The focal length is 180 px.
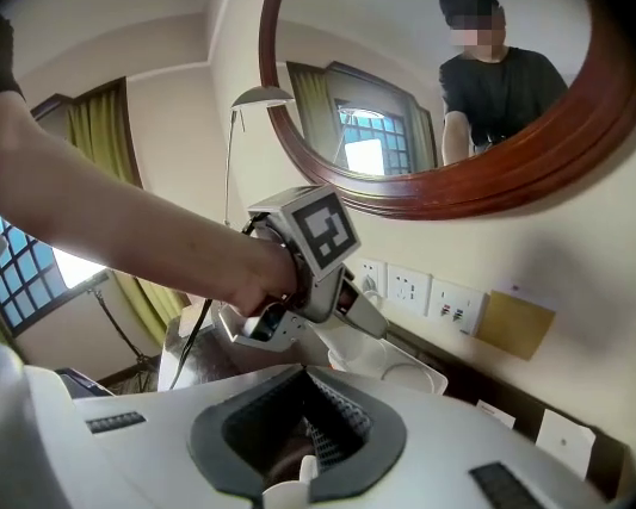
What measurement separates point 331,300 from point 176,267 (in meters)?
0.13

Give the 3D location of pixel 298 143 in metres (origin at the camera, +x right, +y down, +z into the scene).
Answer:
(-0.046, -0.293, 0.436)

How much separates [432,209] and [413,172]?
0.209 ft

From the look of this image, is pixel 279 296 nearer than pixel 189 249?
No

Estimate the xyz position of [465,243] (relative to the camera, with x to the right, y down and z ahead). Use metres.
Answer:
(0.214, -0.020, 0.223)

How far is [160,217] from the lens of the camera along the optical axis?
0.10m

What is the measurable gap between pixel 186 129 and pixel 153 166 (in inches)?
12.41

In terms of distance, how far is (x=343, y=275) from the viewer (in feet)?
0.53

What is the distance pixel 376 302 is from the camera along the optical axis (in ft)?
1.38

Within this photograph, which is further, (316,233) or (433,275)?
(433,275)

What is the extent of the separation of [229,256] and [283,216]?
0.167ft

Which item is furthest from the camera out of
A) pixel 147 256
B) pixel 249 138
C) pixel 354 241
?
pixel 249 138

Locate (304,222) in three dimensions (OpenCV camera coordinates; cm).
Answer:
(-1.0, -2.6, 14.1)

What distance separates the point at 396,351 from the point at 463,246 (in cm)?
19.8

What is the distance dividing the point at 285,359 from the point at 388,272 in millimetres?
285

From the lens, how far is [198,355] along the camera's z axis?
14.38 inches

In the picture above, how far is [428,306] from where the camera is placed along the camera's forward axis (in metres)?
0.30

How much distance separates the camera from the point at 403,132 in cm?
23.9

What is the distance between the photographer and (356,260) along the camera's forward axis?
0.43 metres

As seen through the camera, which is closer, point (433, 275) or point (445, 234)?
point (445, 234)

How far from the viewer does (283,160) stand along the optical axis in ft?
1.85

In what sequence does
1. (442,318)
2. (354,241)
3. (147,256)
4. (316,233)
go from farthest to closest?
(442,318) → (354,241) → (316,233) → (147,256)

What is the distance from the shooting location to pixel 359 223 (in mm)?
391
